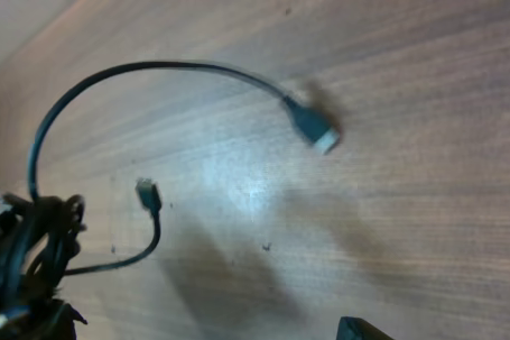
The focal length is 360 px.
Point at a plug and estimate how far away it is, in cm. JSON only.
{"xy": [312, 125], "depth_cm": 28.0}
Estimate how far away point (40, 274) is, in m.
0.249
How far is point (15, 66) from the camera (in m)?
0.715
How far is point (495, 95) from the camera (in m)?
0.210
